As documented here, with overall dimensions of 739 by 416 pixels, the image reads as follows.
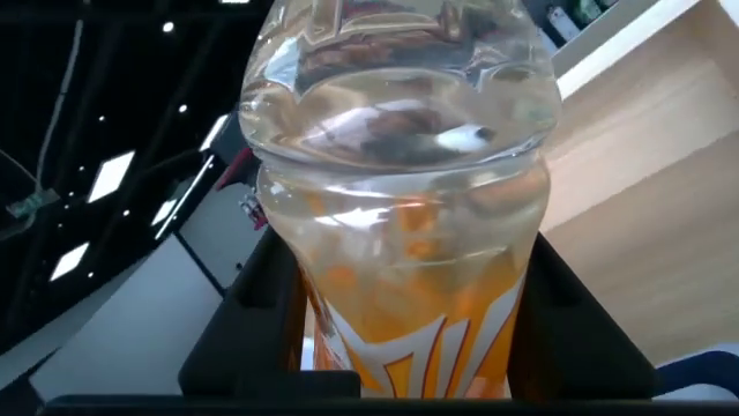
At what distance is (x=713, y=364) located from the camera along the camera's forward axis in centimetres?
18.0

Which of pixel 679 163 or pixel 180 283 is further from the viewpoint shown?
pixel 180 283

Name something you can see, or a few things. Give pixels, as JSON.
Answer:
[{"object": "bottle", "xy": [404, 231]}]

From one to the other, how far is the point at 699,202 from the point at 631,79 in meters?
0.143

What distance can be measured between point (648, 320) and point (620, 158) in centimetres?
21.1

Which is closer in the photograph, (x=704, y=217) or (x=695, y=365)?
(x=695, y=365)

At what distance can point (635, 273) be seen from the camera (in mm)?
358

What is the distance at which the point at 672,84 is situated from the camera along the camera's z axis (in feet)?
1.285

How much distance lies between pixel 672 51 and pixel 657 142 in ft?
0.320

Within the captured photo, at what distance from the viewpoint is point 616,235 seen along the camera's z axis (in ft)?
1.368

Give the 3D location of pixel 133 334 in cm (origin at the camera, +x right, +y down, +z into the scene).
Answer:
(-47.2, 25.2, 75.5)

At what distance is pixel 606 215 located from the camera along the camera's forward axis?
0.454m

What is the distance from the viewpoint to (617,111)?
0.420 meters

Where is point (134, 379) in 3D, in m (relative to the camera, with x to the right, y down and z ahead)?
(-0.492, 0.359, 0.790)

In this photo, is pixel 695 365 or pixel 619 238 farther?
pixel 619 238

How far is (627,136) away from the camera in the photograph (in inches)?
16.90

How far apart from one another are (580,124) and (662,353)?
0.857 feet

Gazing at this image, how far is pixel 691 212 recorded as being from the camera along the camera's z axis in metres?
0.363
